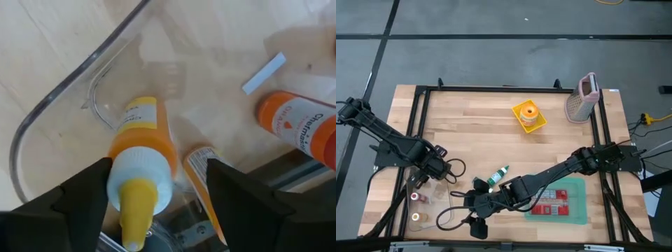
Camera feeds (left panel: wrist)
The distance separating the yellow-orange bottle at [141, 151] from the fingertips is 0.02 metres.
